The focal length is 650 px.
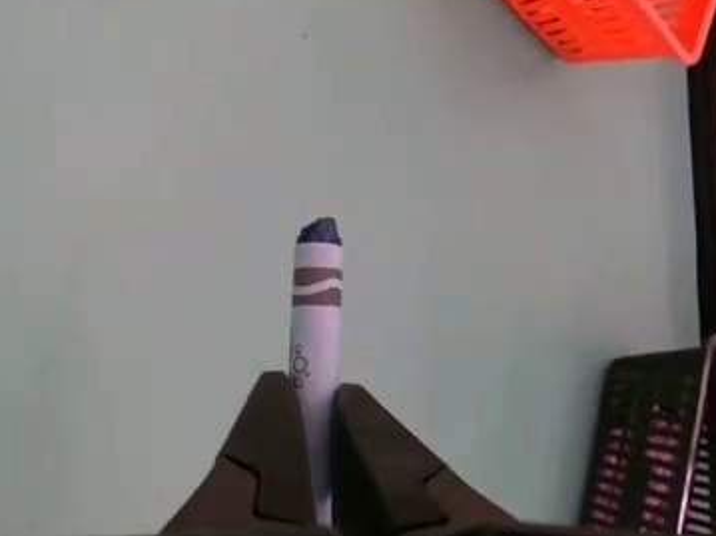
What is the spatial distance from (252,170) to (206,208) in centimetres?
2.3

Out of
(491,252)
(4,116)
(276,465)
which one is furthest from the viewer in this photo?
(491,252)

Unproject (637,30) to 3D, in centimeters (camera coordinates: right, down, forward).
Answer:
(12.0, -10.4, 31.2)

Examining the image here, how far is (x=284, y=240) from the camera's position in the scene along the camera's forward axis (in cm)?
24.3

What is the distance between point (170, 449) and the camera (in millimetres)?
213

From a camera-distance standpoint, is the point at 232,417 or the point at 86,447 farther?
the point at 232,417

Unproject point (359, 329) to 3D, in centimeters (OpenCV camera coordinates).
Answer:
(0.0, 2.5, 26.6)

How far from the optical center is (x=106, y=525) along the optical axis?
19.9 centimetres

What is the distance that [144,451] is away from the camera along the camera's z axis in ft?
0.680

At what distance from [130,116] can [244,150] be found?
1.69 inches

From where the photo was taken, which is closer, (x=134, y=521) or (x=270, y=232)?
(x=134, y=521)

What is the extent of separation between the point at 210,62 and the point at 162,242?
0.064 metres

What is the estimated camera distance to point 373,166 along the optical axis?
0.885 ft

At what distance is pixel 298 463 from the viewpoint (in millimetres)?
75

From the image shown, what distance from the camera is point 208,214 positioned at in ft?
0.730

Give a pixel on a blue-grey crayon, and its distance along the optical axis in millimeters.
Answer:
(312, 303), 105 millimeters

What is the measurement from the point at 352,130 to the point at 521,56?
0.362ft

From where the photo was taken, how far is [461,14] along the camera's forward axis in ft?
0.983
